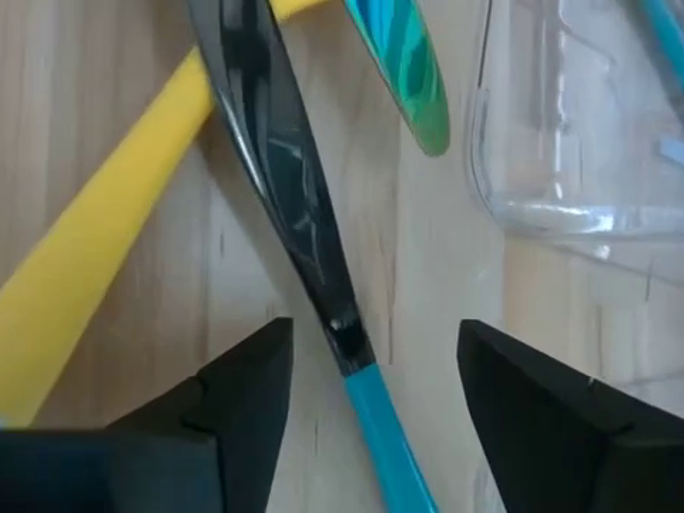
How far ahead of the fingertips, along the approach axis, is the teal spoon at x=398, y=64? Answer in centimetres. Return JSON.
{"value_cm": 2.7}

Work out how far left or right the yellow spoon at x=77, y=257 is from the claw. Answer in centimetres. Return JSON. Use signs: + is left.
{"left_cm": 6.0}

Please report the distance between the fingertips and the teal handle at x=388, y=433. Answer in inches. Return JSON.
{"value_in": 1.3}

